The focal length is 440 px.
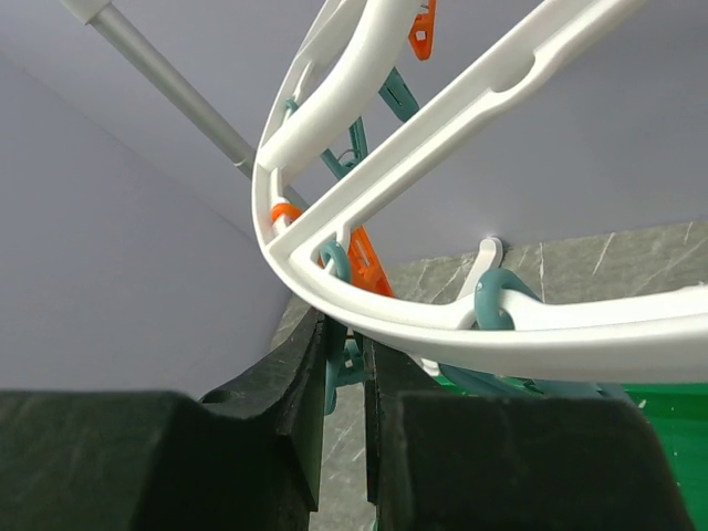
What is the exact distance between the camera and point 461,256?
2.285 feet

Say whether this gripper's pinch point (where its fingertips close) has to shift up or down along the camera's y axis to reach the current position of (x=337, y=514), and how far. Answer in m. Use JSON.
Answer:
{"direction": "down", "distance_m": 0.316}

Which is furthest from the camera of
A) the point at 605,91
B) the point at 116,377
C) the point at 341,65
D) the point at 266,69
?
the point at 116,377

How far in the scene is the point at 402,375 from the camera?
8.7cm

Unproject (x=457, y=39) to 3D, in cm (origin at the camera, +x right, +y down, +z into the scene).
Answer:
(9.2, -21.7, 41.9)

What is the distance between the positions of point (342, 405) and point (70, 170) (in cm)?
57.2

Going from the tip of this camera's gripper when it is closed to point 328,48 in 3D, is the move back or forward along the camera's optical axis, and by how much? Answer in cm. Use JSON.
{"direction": "forward", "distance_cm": 9.3}

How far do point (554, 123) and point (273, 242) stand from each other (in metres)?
0.419

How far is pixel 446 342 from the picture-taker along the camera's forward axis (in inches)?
3.43

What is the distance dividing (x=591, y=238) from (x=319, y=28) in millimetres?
470

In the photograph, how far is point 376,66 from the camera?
0.551 ft

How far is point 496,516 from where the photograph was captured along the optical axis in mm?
29

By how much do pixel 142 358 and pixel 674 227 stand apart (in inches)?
31.42

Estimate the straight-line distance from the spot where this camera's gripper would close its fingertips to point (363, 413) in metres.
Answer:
0.534

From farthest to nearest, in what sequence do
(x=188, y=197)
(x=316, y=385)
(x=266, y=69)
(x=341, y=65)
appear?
(x=188, y=197) → (x=266, y=69) → (x=341, y=65) → (x=316, y=385)

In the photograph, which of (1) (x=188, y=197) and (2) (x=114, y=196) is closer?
(2) (x=114, y=196)

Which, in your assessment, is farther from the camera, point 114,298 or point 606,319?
point 114,298

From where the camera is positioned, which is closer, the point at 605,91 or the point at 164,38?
the point at 605,91

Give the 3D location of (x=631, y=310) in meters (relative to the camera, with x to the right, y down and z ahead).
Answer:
(0.043, 0.008, 0.069)

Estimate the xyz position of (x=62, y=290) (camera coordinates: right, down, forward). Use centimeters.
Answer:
(-45.9, 4.2, 65.9)

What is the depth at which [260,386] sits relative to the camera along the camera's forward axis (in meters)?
0.081

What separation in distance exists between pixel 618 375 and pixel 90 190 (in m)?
0.813

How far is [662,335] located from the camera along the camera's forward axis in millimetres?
63

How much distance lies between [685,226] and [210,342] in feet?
2.498

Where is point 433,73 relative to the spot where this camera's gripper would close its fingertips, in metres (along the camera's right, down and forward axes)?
(0.080, -0.218, 0.307)

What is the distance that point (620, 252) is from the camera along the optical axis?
53.0 cm

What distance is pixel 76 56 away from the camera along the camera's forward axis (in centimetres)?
61.1
